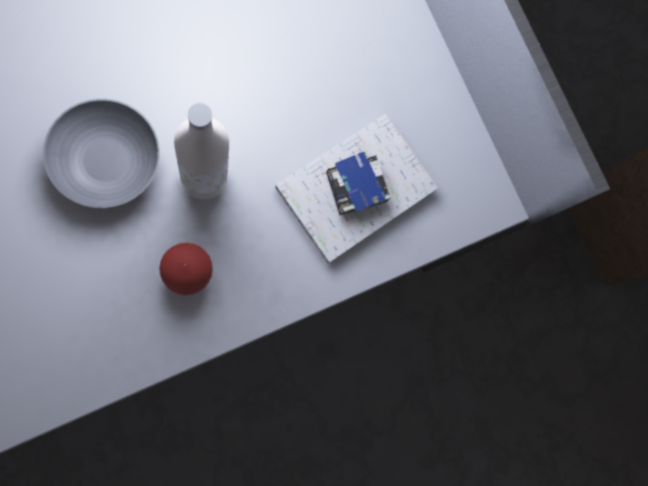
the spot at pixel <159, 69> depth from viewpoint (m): 1.21
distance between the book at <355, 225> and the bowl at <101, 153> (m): 0.42
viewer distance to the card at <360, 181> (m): 1.18
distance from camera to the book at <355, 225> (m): 1.20
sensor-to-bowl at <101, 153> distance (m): 1.17
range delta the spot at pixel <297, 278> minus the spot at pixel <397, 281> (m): -0.72
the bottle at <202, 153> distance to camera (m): 0.98
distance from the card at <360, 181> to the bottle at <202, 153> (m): 0.30
